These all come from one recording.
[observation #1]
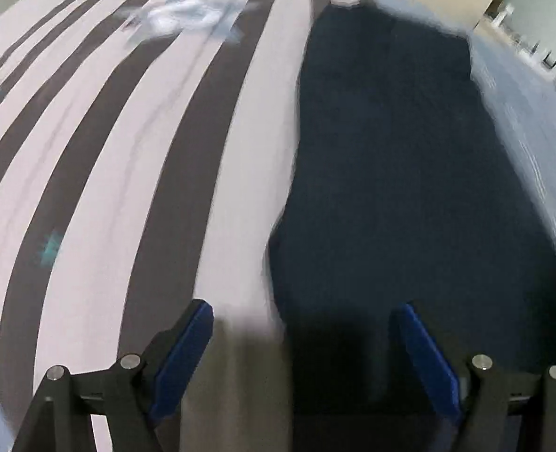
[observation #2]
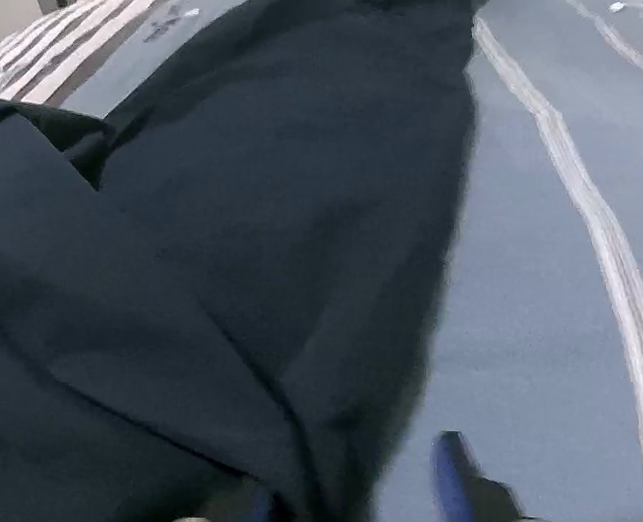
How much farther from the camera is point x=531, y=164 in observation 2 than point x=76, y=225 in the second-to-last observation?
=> 0.071 m
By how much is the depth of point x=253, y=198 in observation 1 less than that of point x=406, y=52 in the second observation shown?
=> 0.145 m
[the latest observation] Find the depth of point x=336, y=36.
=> roughly 0.338 m
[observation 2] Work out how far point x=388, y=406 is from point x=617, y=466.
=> roughly 0.079 m
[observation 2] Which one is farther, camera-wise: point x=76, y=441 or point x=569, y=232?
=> point x=569, y=232
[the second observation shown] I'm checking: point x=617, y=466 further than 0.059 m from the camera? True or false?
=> true
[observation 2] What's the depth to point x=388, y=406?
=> roughly 0.136 m
